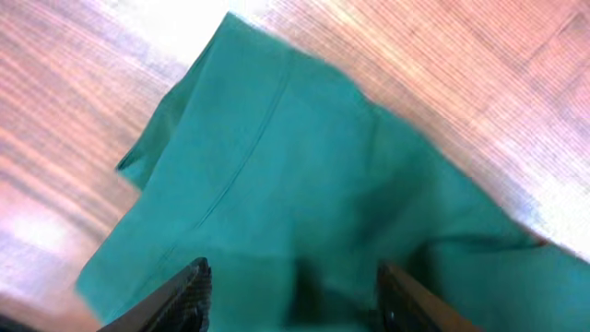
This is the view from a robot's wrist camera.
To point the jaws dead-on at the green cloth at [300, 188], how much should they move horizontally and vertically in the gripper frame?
Go 0.004 m to the right and 0.038 m down.
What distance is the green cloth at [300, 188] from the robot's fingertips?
Something like 0.124 m.
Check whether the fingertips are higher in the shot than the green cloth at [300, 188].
No.
